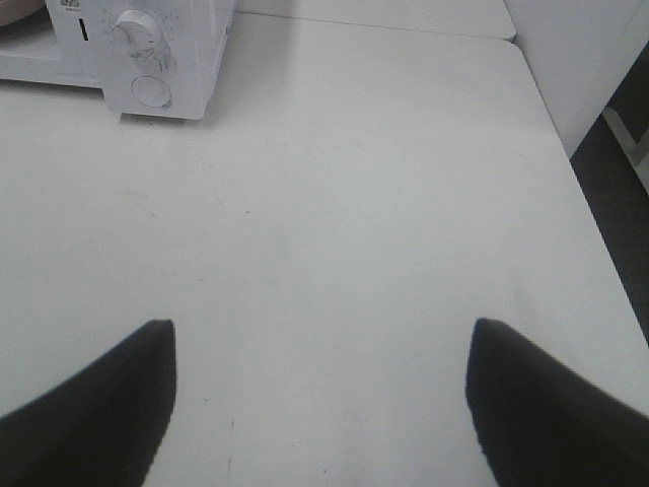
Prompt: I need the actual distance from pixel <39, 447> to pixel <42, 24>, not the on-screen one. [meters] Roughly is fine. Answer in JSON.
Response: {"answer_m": 0.58}

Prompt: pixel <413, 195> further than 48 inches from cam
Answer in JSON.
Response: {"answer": false}

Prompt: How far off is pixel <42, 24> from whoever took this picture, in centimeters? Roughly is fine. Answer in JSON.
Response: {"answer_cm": 53}

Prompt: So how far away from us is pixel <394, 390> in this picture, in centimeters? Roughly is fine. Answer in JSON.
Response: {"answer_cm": 37}

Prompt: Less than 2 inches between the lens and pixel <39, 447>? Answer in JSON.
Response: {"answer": false}

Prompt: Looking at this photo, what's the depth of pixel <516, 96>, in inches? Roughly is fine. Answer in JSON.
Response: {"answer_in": 25}

